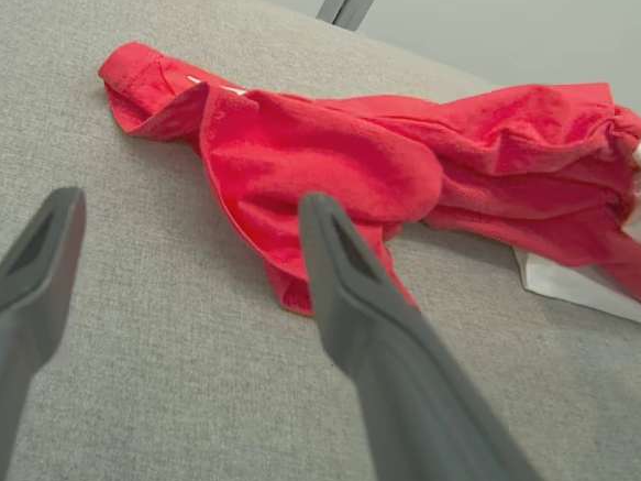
Prompt: which is deeper the surface at column 384, row 79 or the surface at column 568, row 113
Response: surface at column 384, row 79

Prompt: How far is the surface at column 541, row 95 located from the surface at column 4, row 139? Use inches. Digits only.
Response: 10

Prompt: Judging from the image, how far is the surface at column 364, row 179 from the surface at column 331, row 318? Use inches. Digits only.
Response: 7

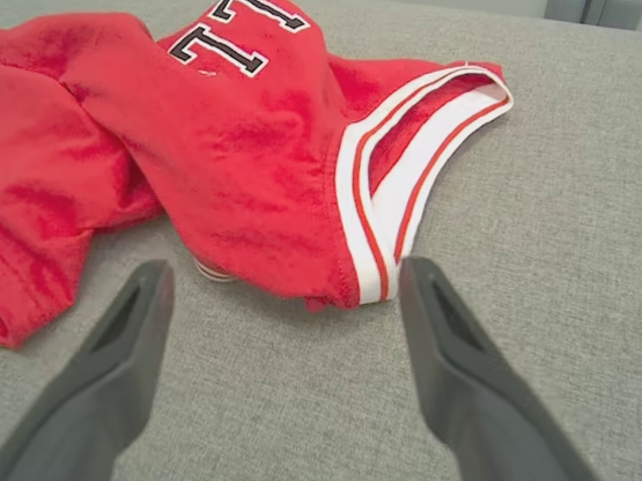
Prompt: which is deeper the surface at column 537, row 167 or the surface at column 182, row 117
Response: surface at column 537, row 167

Prompt: How far is the surface at column 290, row 147 located from the surface at column 182, row 117? Use inches. Digits only.
Response: 2

Prompt: Judging from the image, how far is the surface at column 537, row 167 from the surface at column 541, row 106? Use inches. Digits only.
Response: 2

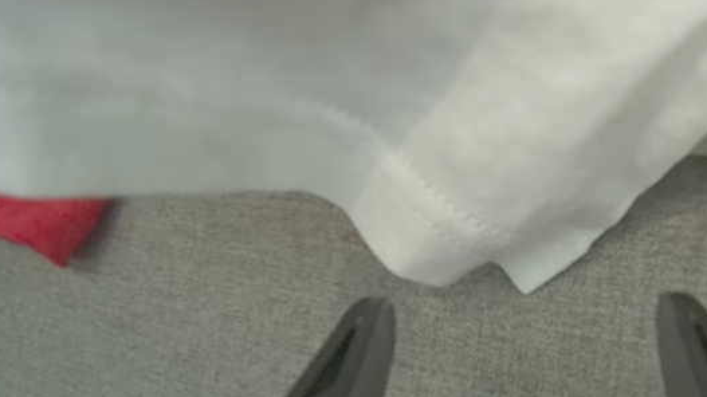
Prompt: which is deeper the surface at column 117, row 256 or the surface at column 256, row 268
Response: surface at column 117, row 256

Prompt: How far is the surface at column 243, row 18 located from the surface at column 117, row 256? Use inches. Digits only.
Response: 5

Prompt: Judging from the image, how far is the surface at column 361, row 58 from the surface at column 67, row 382? Use inches. Digits only.
Response: 6

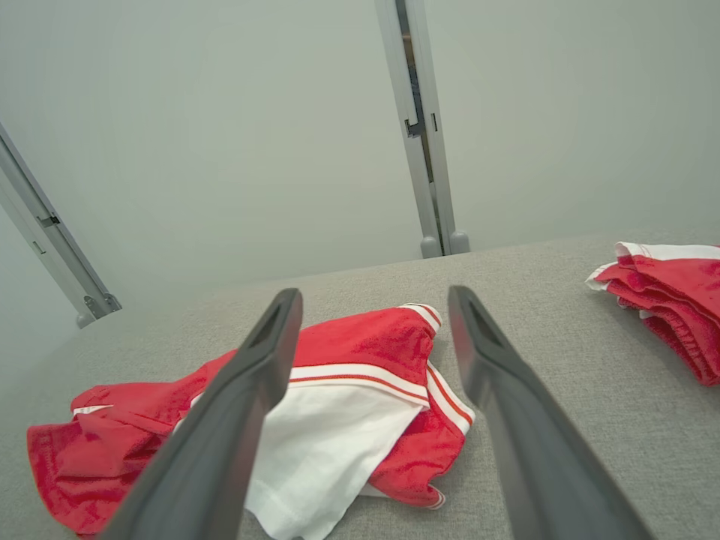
Prompt: which is deeper the surface at column 505, row 169 or the surface at column 304, row 487
Response: surface at column 505, row 169

Prompt: How far is the surface at column 304, row 487 located from the surface at column 627, row 409? Use inches. Digits only.
Response: 9

Prompt: Judging from the image, how far is the surface at column 673, row 80 from the surface at column 523, row 184? Use inches. Digits only.
Response: 12

